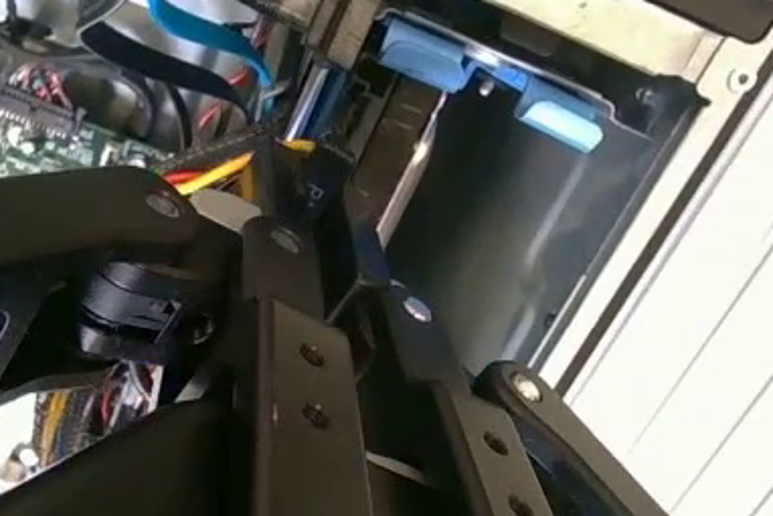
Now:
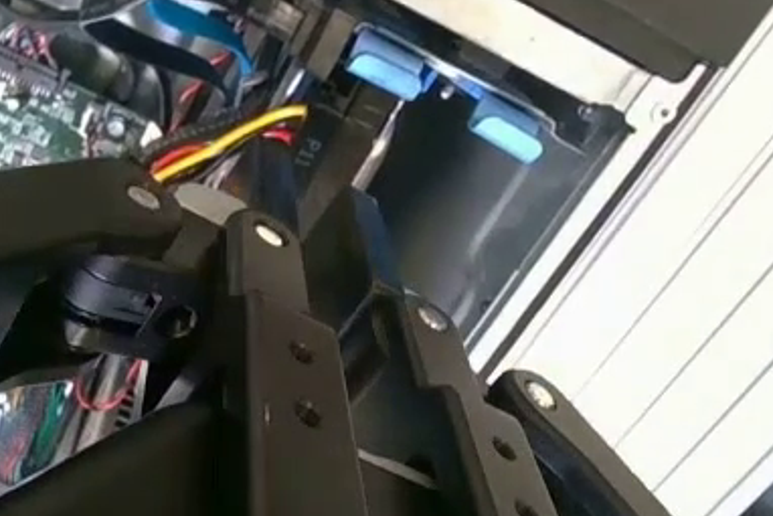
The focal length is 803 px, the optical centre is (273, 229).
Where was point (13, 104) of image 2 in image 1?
[28, 148]
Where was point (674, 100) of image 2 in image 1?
[754, 63]
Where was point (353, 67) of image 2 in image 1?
[384, 60]
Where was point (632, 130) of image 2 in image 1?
[706, 103]
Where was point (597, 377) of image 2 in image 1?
[672, 402]
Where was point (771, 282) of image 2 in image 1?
out of view
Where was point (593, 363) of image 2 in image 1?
[666, 387]
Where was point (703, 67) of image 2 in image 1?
out of view
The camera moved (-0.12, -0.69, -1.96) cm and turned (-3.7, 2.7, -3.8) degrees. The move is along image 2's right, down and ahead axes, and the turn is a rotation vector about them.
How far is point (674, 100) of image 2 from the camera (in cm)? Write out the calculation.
In image 1: (754, 63)
Lens distortion: small
Without the rotation = (754, 63) rotated by (3.7, -2.7, 3.8) degrees = (722, 44)
Parallax in y = 44 − 100 = -56 px
Pixels from centre = 44 − 229 = -185 px
Depth = (focal length × move down − pixels from centre × move ahead) ÷ parallax = (803 × (-0.69) − (-185) × (-1.96)) ÷ (-56) = (-554.07 − 362.6) ÷ (-56) = -916.67 ÷ (-56) = 16.4 cm
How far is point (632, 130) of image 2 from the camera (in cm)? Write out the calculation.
In image 1: (706, 103)
Lens distortion: small
Without the rotation = (706, 103) rotated by (3.7, -2.7, 3.8) degrees = (672, 81)
Parallax in y = 81 − 130 = -49 px
Pixels from centre = 81 − 229 = -148 px
Depth = (focal length × move down − pixels from centre × move ahead) ÷ parallax = (803 × (-0.69) − (-148) × (-1.96)) ÷ (-49) = (-554.07 − 290.08) ÷ (-49) = -844.15 ÷ (-49) = 17.2 cm
